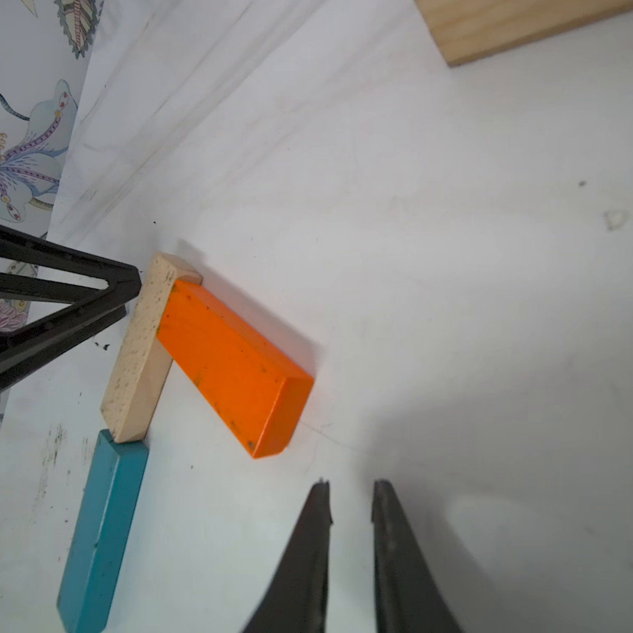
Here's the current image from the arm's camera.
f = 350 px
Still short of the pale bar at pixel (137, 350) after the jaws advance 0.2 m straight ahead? Nope.
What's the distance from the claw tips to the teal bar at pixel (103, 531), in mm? Approx. 146 mm.
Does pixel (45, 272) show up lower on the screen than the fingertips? Nope.
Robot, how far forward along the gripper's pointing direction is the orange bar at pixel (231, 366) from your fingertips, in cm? Approx. 4.0 cm.
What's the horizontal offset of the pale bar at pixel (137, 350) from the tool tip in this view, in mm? Left: 103 mm.
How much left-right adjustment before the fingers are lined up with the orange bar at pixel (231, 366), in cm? Left: 4.2 cm.
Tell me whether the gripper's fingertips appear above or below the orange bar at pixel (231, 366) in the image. Below.
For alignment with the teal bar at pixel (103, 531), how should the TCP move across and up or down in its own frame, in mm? Left: 117 mm and down: 77 mm.
